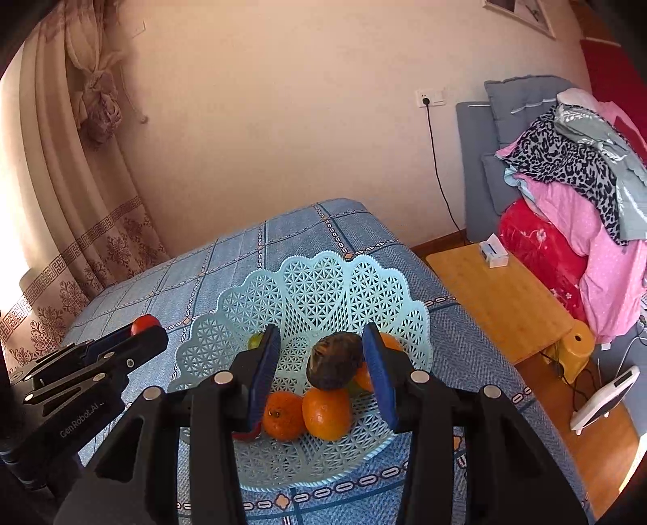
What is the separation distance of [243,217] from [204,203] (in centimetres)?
20.9

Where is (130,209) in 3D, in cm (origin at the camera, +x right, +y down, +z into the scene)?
(-91.7, -27.6, 92.1)

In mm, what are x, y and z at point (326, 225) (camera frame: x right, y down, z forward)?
(10, -70, 418)

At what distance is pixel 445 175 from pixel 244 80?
1149 mm

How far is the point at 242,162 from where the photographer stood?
3.363 feet

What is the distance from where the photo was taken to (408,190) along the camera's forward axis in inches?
48.53

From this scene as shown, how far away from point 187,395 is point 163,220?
50.84 inches

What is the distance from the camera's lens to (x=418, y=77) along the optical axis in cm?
91.3

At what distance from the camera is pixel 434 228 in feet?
4.541

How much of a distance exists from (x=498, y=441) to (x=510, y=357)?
2.417 feet

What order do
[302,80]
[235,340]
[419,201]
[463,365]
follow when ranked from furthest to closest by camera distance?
[419,201] → [302,80] → [235,340] → [463,365]

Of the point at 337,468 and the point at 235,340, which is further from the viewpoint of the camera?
the point at 235,340

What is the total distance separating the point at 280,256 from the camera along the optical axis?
0.372m

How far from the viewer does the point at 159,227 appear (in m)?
1.094

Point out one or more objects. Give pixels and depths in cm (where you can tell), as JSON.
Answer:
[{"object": "oranges", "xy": [326, 408], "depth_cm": 13.5}, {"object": "basket", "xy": [324, 267], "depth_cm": 25.3}, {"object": "low wooden table", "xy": [497, 299], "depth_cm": 70.9}, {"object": "dark brown round fruit", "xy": [334, 362], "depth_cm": 13.1}, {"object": "white box", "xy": [493, 255], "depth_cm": 82.0}, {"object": "curtain", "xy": [81, 202]}]

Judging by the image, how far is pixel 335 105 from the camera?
963 millimetres

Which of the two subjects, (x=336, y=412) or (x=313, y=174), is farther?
(x=313, y=174)

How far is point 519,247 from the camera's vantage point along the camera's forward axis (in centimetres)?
91.3
